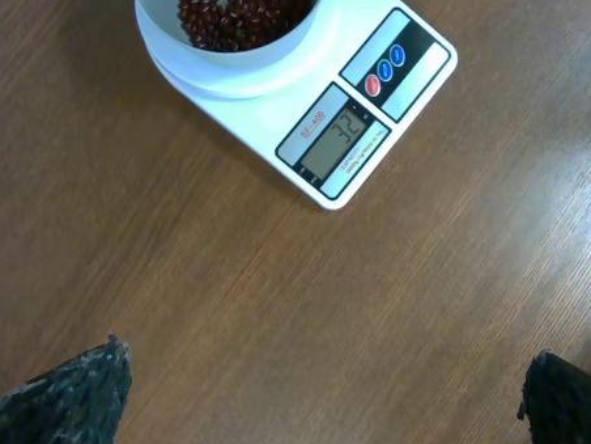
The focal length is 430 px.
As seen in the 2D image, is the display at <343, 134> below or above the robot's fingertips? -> above
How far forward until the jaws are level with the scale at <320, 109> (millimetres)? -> about 236 millimetres
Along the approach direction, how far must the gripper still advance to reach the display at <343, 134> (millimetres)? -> about 229 millimetres
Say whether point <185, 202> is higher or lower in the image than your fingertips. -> higher
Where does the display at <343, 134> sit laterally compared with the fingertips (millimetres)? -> right 7 millimetres
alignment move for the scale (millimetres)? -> left 9 millimetres; up 11 millimetres
